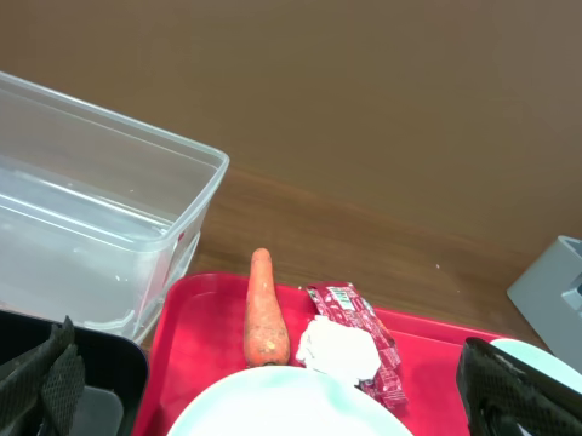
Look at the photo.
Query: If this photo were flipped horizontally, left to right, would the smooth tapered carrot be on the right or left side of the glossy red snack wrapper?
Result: right
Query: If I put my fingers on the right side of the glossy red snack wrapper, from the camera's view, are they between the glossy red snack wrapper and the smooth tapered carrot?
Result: no
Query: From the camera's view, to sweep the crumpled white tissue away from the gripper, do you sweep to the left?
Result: no
